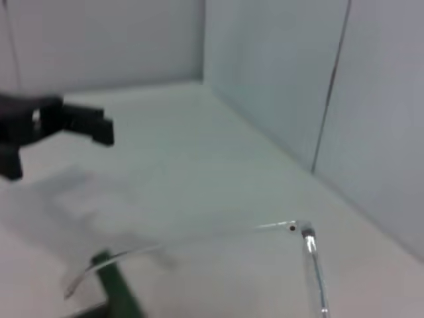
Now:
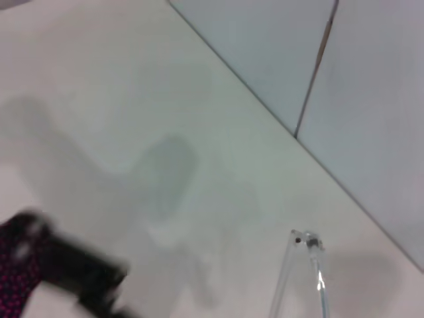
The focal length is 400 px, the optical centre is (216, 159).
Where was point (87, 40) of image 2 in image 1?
[159, 97]
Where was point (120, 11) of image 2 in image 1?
[185, 87]
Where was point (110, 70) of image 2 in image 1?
[172, 113]
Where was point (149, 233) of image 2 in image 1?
[189, 197]
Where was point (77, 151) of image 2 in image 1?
[141, 149]
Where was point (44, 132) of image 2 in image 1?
[119, 137]
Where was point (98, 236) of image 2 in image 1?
[150, 193]
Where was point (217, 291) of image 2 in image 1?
[238, 235]
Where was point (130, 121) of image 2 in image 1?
[183, 139]
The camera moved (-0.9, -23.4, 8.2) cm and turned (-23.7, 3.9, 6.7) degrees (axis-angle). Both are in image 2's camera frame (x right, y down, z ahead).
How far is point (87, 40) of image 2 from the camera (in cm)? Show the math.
Same point in image 1: (159, 97)
Lens distortion: small
Without the rotation = (159, 97) rotated by (23.7, -3.9, -6.7) degrees = (99, -87)
Shift in y = -87 - 40 = -127 px
Pixels from centre = -87 - 159 = -246 px
Depth = (focal length * move down - pixels from centre * move ahead) / shift = (400 * (-23.4) - (-246) * 8.2) / (-127) = (-9360 - (-2017.2)) / (-127) = -7342.8 / (-127) = 57.8 cm
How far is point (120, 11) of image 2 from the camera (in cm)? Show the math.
Same point in image 1: (185, 87)
Lens distortion: small
Without the rotation = (185, 87) rotated by (23.7, -3.9, -6.7) degrees = (128, -104)
Shift in y = -104 - 11 = -115 px
Pixels from centre = -104 - 159 = -263 px
Depth = (focal length * move down - pixels from centre * move ahead) / shift = (400 * (-23.4) - (-263) * 8.2) / (-115) = (-9360 - (-2156.6)) / (-115) = -7203.4 / (-115) = 62.6 cm
